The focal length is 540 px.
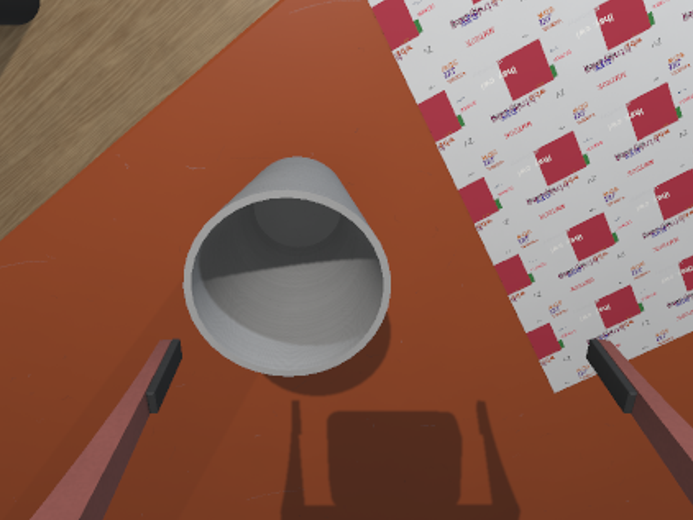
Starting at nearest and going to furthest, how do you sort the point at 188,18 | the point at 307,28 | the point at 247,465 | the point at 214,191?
the point at 307,28
the point at 214,191
the point at 247,465
the point at 188,18

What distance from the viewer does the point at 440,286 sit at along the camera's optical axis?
0.34 m

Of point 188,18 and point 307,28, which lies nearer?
point 307,28

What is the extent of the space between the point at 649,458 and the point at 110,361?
392 mm

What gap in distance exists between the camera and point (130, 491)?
397 mm

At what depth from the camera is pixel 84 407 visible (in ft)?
1.21

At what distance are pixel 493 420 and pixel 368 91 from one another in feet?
0.80

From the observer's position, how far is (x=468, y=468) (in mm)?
404

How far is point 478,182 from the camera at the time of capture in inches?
12.54

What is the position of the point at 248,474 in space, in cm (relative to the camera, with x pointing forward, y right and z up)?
(39.7, -7.1, -15.6)

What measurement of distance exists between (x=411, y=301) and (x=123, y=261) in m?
0.18

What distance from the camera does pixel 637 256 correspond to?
0.34 m

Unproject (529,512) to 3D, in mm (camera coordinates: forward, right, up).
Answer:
(425, 141, -195)

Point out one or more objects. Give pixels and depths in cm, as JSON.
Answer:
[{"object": "cup", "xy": [288, 273], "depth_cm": 29.8}]

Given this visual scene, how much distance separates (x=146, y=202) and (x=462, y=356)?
22.3cm

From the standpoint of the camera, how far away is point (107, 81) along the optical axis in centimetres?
85.7

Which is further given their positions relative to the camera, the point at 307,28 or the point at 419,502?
the point at 419,502

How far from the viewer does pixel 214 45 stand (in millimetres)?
844
